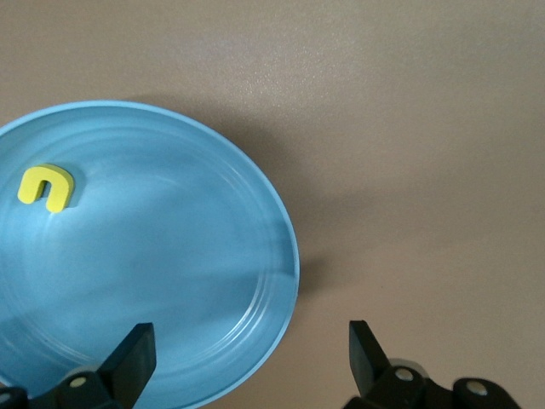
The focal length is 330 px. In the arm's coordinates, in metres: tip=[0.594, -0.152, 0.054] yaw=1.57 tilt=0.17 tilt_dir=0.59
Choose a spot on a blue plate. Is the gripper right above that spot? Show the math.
Blue plate: at (173, 236)
Spot straight below the gripper: (249, 278)
Gap right in the image ≈ -0.045 m
Gap up in the image ≈ 0.030 m
Image right, in the arm's axes = (cos(yaw), sin(yaw)) = (cos(1.57), sin(1.57)) = (0.001, 1.000)
Image up, in the arm's axes = (-sin(yaw), cos(yaw)) = (-1.000, 0.001)
Move = gap right * image right + gap up * image up = -0.045 * (0.001, 1.000) + 0.030 * (-1.000, 0.001) = (-0.030, -0.045) m
New position = tip + move = (0.594, -0.152) + (-0.030, -0.045) = (0.564, -0.197) m
Distance to move = sqrt((-0.030)^2 + (-0.045)^2) = 0.054 m
Lined up (within 0.02 m)? 0.054 >= 0.02, so no
